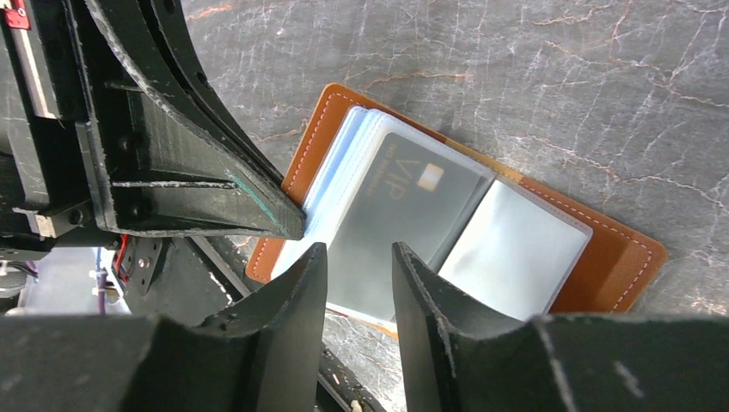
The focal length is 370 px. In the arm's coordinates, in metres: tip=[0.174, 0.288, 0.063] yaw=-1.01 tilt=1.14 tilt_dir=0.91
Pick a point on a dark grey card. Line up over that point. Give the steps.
Dark grey card: at (413, 205)
Spot straight below the gripper: (381, 250)
Gap right in the image ~ 0.014 m
Gap up in the image ~ 0.019 m
Image right, in the arm's axes = (cos(yaw), sin(yaw)) = (cos(-1.01), sin(-1.01)) = (0.532, -0.847)
Image up, in the arm's axes = (-sin(yaw), cos(yaw)) = (0.847, 0.532)
Move = gap right * image right + gap up * image up = 0.014 * (0.532, -0.847) + 0.019 * (0.847, 0.532) = (0.024, -0.002) m
New position = tip + move = (0.174, 0.288) + (0.024, -0.002) = (0.198, 0.286) m
Distance to move = sqrt(0.024**2 + (-0.002)**2) = 0.024 m
Lined up before the move (within 0.02 m)? 0.024 >= 0.02, so no
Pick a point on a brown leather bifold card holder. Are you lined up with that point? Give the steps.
Brown leather bifold card holder: at (621, 261)
Spot straight below the gripper: (381, 250)
Gap right in the image ~ 0.085 m
Gap up in the image ~ -0.004 m
Image right, in the arm's axes = (cos(yaw), sin(yaw)) = (cos(-1.01), sin(-1.01)) = (0.532, -0.847)
Image up, in the arm's axes = (-sin(yaw), cos(yaw)) = (0.847, 0.532)
Move = gap right * image right + gap up * image up = 0.085 * (0.532, -0.847) + (-0.004) * (0.847, 0.532) = (0.042, -0.074) m
New position = tip + move = (0.174, 0.288) + (0.042, -0.074) = (0.216, 0.214) m
Distance to move = sqrt(0.042**2 + (-0.074)**2) = 0.085 m
Lined up (within 0.02 m)? 0.085 >= 0.02, so no
